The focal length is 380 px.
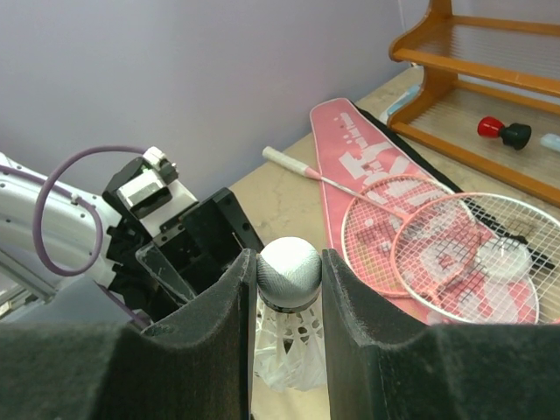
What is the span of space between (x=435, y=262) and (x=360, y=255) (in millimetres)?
113

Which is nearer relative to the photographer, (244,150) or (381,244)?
(381,244)

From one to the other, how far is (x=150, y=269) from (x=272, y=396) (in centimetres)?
25.2

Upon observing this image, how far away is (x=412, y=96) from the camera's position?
0.791 meters

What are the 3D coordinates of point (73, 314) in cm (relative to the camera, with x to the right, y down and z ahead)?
(-41.4, 21.1, 77.4)

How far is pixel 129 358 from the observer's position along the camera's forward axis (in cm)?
3.8

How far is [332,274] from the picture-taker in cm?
11.1

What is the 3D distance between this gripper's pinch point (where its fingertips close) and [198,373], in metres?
0.099

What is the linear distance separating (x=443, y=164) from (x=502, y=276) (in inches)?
10.32

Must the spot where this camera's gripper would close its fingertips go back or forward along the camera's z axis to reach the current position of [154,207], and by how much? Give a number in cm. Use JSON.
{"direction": "forward", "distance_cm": 22.8}

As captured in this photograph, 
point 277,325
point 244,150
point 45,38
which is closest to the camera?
point 277,325

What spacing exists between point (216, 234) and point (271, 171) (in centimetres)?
47.4

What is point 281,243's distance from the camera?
14.4cm

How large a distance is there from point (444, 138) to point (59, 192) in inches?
25.05

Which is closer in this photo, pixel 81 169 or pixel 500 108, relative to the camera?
pixel 500 108

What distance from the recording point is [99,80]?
70.8 cm

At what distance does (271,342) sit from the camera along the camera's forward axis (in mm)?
167

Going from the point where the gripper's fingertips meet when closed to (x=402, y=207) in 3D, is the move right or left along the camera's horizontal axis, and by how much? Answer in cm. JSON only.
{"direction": "right", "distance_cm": 19.7}

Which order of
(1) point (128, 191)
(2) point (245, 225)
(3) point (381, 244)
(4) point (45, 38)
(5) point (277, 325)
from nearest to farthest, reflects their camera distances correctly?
(5) point (277, 325), (1) point (128, 191), (2) point (245, 225), (3) point (381, 244), (4) point (45, 38)

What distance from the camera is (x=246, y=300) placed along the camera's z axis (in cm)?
9.9

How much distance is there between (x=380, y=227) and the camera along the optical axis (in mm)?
604

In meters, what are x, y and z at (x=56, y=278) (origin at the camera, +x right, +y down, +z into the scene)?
(-0.495, 0.153, 0.855)

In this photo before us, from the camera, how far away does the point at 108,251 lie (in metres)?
0.499

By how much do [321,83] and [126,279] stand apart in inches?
24.48

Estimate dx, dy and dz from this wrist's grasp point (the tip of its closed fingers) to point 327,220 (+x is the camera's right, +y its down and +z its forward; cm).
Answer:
(8.1, 0.0, 52.3)

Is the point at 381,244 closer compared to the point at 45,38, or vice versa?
the point at 381,244

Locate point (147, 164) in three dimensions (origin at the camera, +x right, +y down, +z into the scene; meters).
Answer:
(-0.131, -0.044, 0.381)
